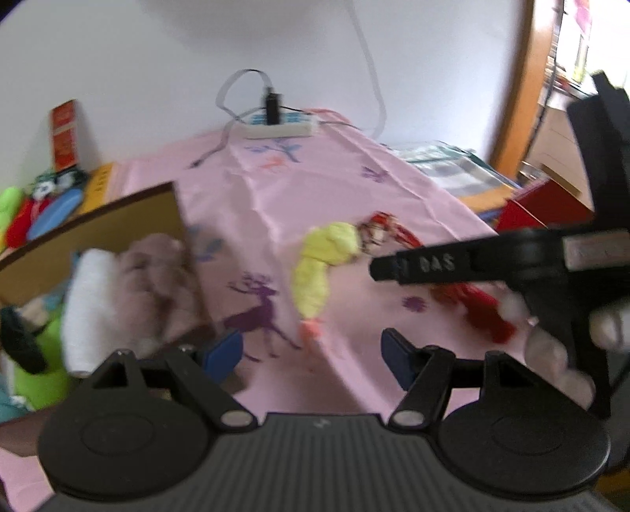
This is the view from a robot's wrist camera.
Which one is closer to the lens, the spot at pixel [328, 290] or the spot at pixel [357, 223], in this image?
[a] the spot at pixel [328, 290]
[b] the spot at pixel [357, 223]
[a] the spot at pixel [328, 290]

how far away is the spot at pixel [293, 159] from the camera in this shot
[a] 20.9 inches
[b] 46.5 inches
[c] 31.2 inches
[a] 20.9 inches

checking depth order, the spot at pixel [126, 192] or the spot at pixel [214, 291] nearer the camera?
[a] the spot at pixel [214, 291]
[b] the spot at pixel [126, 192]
[a] the spot at pixel [214, 291]

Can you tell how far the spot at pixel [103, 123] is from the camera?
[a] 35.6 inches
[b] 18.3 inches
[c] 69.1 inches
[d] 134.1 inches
[b] 18.3 inches

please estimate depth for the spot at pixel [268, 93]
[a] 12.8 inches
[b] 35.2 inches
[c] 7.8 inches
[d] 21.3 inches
[d] 21.3 inches

